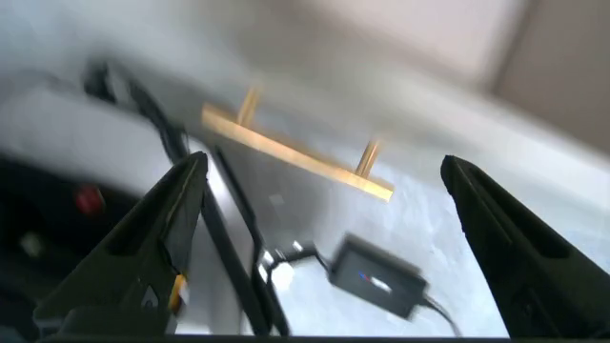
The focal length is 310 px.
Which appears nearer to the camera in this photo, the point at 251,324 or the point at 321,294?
the point at 251,324

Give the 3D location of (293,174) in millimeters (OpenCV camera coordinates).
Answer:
(-23, 13, 694)

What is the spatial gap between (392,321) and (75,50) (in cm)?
93.2

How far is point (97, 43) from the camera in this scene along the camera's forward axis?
63.2cm

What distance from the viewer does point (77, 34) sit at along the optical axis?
628mm

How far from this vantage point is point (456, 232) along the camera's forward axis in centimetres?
73.3

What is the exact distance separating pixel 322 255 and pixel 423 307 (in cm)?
28.5

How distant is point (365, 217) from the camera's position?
2.353 ft

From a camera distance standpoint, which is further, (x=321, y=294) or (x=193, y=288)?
(x=321, y=294)

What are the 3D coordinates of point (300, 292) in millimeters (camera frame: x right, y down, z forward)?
(-7, 298, 749)

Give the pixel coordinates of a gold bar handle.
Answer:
[296, 151]

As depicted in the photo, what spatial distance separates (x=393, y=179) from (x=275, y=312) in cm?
38.8

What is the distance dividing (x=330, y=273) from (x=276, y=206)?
0.20 metres

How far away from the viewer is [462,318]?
77.3 centimetres

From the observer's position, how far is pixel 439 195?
2.367ft

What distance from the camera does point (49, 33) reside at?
627mm

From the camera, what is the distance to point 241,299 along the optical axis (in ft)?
1.48
